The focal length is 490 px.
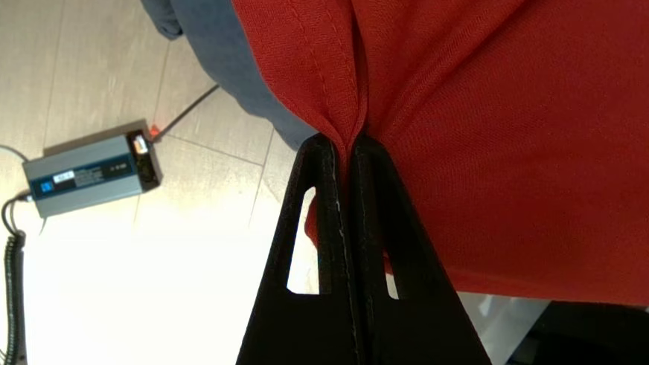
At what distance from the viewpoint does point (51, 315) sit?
938 mm

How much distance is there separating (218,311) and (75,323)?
0.310 m

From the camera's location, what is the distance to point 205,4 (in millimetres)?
180

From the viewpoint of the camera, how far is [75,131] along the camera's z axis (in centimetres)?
84.0

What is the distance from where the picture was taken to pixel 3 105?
85.9 centimetres

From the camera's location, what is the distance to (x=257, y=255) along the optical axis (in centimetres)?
82.4

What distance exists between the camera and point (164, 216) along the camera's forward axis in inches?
32.92

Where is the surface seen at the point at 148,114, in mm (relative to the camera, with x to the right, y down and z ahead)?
(-299, -116, 803)

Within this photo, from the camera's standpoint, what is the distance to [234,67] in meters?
0.204

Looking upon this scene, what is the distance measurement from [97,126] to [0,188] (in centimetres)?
26.2

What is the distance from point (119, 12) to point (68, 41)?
0.372ft

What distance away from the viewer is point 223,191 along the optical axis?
0.806m

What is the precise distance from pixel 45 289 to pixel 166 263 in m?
0.281

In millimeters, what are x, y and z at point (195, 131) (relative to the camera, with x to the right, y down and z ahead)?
(-215, -85, 791)

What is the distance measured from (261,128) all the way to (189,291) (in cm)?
32.8

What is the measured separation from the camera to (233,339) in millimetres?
869

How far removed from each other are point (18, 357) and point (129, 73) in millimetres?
642

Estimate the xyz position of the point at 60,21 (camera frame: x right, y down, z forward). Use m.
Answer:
(-0.455, -0.279, 0.797)
